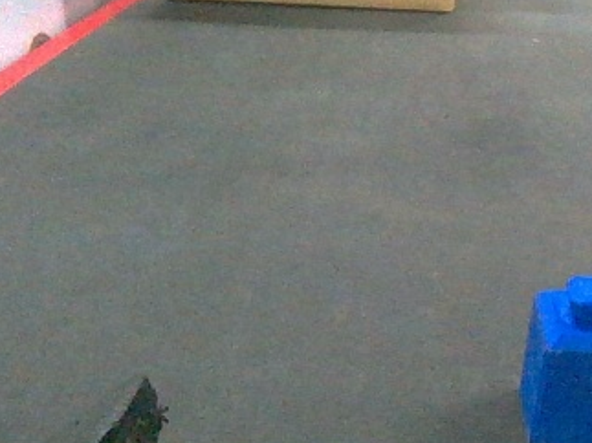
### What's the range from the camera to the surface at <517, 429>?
about 37.7 cm

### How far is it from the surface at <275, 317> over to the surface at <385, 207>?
about 16.3 cm

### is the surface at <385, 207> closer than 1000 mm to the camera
yes

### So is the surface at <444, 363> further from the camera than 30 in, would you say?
no

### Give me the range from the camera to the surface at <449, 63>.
about 92.2 cm

